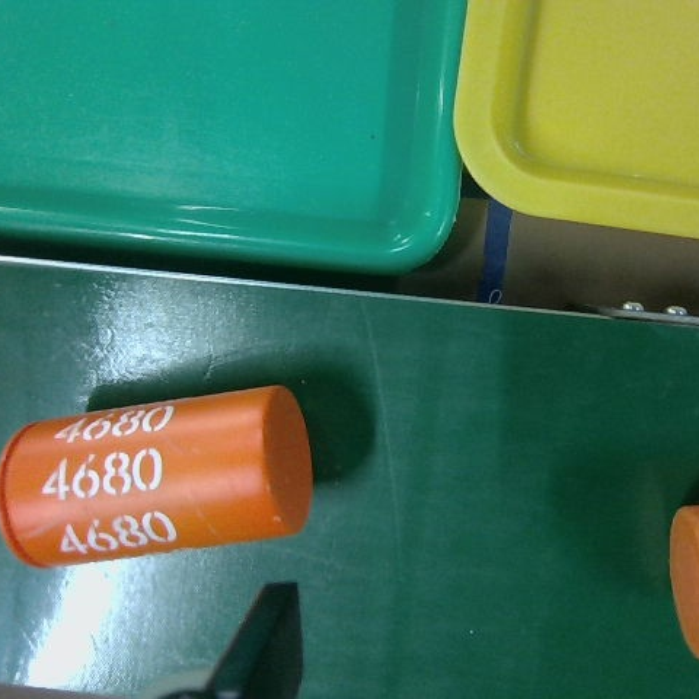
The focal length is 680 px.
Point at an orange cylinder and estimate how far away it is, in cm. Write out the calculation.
Location: (210, 469)
Opposite edges: (141, 404), (162, 550)
Span in pixels = sqrt((162 - 141)^2 + (550 - 404)^2) = 148 px
Actual span ≈ 4.4 cm
Distance from the camera = focal length * actual span / span in pixels = 680 * 4.4 / 148 = 20.2 cm
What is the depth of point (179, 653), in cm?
23.4
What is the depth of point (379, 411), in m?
0.225
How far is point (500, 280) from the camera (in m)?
0.289
